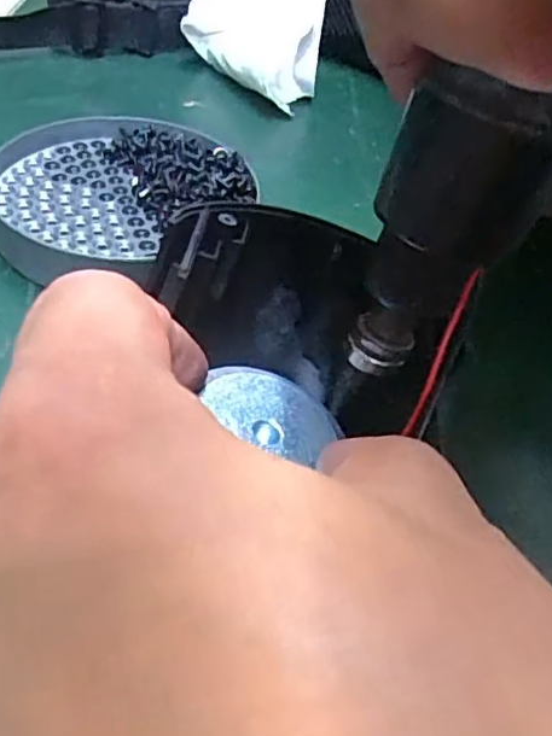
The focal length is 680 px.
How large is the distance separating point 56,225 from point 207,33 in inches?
8.74

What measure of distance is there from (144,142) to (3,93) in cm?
12.3

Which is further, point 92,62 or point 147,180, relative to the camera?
point 92,62

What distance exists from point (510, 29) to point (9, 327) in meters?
0.19

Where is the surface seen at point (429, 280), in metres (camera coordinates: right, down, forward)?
(0.043, -0.025, 0.195)

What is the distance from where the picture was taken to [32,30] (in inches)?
15.47

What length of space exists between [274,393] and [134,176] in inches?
6.78

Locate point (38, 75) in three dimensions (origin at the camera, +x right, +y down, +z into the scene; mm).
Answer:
(-144, -176, 391)

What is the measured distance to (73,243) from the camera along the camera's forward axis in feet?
0.86

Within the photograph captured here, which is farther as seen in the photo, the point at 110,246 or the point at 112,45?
the point at 112,45

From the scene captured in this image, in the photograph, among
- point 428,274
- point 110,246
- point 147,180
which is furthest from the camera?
point 147,180

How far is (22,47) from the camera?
15.72 inches

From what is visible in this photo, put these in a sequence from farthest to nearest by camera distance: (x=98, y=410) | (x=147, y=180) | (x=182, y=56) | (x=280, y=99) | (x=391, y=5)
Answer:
(x=182, y=56) → (x=280, y=99) → (x=147, y=180) → (x=391, y=5) → (x=98, y=410)

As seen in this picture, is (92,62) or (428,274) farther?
(92,62)

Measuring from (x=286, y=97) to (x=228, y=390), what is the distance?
0.933ft

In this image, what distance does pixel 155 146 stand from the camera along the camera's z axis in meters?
0.31

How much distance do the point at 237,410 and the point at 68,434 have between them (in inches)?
3.25

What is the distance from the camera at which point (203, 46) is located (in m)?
0.42

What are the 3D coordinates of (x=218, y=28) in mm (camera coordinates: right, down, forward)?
(-37, -215, 418)

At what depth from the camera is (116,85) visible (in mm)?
404

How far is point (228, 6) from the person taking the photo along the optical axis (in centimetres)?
41.6

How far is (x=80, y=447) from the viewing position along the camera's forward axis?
0.235 ft

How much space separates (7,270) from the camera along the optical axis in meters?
0.26
